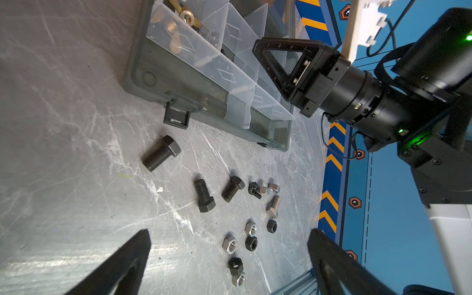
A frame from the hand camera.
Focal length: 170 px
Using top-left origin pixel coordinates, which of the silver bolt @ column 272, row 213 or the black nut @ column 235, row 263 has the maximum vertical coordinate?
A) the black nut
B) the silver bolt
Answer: A) the black nut
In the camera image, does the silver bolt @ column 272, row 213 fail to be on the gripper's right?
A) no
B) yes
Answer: A) no
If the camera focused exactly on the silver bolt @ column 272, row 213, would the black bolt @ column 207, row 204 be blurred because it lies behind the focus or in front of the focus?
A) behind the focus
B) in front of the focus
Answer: B) in front of the focus
